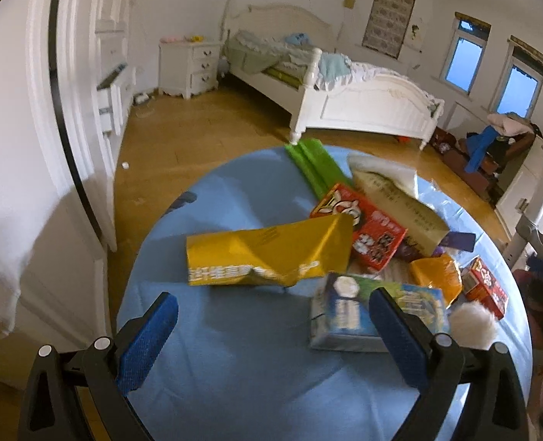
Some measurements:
1. Where in the image do you see a round blue table, and how far from the camera (in centimetres)?
(218, 393), 11.6 centimetres
